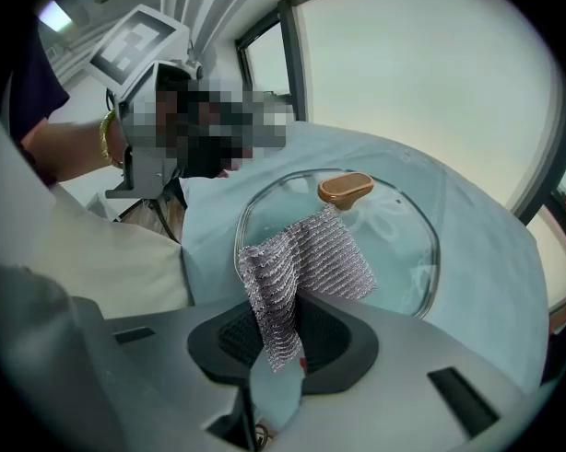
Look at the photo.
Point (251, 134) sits 0.103 meters from the camera.
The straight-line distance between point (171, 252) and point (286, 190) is 0.230 meters.
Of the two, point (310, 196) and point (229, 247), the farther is point (310, 196).
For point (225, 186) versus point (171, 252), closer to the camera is point (171, 252).
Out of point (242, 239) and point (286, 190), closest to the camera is point (242, 239).
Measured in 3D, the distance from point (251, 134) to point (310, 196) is 0.167 meters.
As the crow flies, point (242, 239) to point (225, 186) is 0.176 meters.
